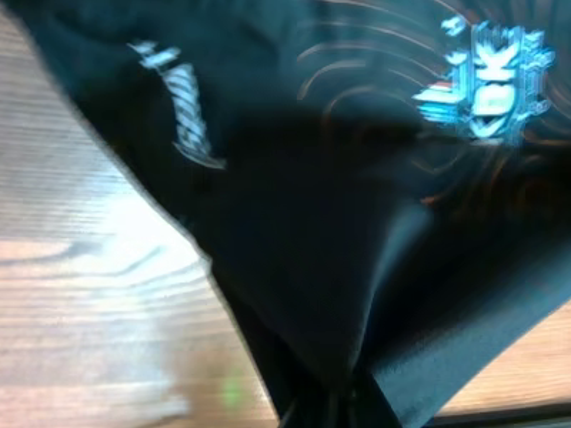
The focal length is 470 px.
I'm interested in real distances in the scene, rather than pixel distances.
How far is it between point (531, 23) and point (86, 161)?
20.8cm

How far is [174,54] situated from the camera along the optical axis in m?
0.194

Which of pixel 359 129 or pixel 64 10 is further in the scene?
pixel 359 129

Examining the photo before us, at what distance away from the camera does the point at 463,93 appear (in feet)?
0.709

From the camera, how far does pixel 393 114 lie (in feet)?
0.721

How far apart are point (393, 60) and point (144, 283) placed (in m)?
0.173

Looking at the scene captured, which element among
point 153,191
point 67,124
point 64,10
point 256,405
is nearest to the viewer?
point 64,10

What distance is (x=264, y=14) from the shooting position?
0.186 metres

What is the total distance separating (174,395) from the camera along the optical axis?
13.03 inches

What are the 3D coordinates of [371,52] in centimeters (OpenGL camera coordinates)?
(3.8, 7.1, -20.0)

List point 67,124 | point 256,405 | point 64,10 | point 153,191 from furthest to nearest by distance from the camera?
point 256,405, point 153,191, point 67,124, point 64,10

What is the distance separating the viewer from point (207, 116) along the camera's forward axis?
0.691 feet

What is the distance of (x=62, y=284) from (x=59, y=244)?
0.027m

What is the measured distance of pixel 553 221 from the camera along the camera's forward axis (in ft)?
0.841

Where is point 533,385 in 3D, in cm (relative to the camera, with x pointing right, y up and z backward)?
(23.2, -16.2, -40.6)

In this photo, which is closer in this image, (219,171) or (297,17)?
(297,17)

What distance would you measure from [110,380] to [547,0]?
1.066ft

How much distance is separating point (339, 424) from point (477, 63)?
191 mm

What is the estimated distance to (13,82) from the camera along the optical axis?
191 millimetres

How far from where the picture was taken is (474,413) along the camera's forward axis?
1.375 feet

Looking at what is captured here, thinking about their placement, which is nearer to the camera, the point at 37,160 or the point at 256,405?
the point at 37,160

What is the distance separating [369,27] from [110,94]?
111mm

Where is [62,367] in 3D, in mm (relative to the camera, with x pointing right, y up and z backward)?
(-133, -93, -296)
